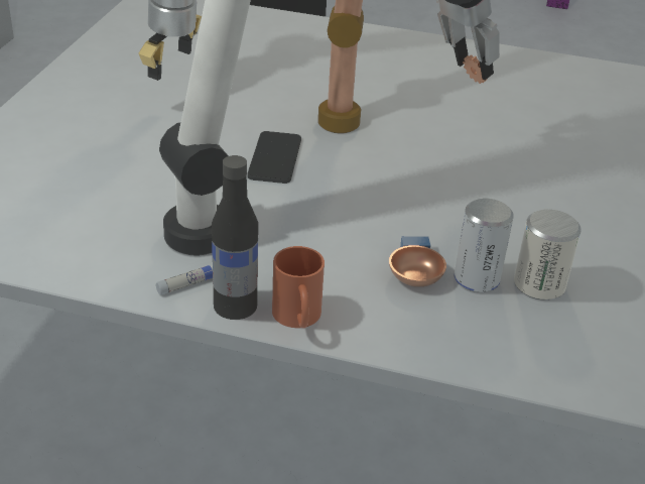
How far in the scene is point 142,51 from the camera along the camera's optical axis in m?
1.589

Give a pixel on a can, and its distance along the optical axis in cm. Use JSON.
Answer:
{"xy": [546, 254], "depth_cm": 130.7}

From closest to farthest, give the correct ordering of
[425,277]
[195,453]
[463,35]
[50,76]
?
[425,277], [463,35], [50,76], [195,453]

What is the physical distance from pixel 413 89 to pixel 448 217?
0.426 m

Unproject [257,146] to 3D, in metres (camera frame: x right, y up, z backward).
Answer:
(-0.111, 0.162, -1.636)

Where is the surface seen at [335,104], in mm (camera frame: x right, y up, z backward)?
(22, 241, -1684)

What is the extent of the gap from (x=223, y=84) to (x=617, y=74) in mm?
999

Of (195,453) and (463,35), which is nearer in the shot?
(463,35)

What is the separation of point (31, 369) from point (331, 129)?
91.1cm

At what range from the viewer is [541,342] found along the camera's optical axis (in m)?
1.287

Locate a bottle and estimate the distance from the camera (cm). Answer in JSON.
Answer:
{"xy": [235, 245], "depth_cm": 121.7}

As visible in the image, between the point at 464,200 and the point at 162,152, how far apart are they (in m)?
0.498

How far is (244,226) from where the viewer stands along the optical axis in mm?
1208

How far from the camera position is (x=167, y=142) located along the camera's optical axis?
1.343 metres

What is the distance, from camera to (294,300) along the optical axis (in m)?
1.256

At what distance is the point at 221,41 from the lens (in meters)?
1.240

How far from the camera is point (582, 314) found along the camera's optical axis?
1338 millimetres

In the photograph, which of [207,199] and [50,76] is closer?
[207,199]

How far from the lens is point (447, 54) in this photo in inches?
77.96

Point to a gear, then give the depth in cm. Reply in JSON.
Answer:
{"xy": [473, 68], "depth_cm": 153.6}
